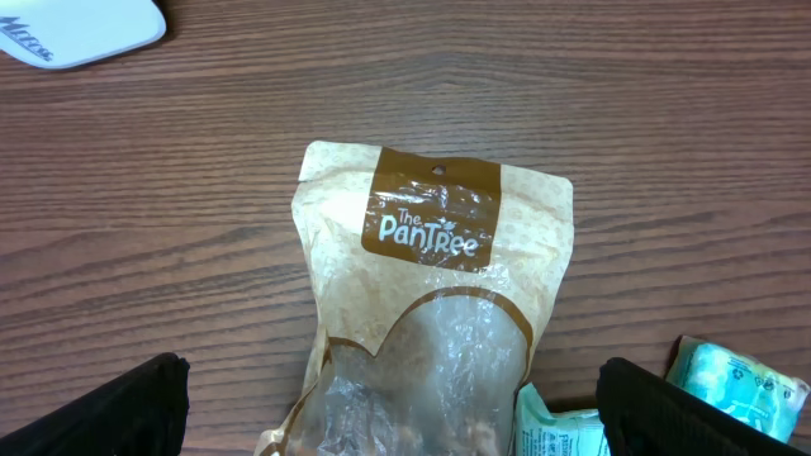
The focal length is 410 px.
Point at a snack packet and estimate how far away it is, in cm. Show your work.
Location: (437, 234)
Endpoints: (315, 299), (539, 333)
Size in pixels = √((539 − 315)² + (333 − 299)²) = 227 px
Real size ≈ 11.9 cm
Distance = focal length × real size / size in pixels = 410 × 11.9 / 227 = 21.5 cm
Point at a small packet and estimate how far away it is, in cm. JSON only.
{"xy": [744, 388], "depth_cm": 19.6}
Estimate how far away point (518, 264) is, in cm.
21.9
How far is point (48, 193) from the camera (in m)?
0.250
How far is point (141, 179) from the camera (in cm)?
24.8
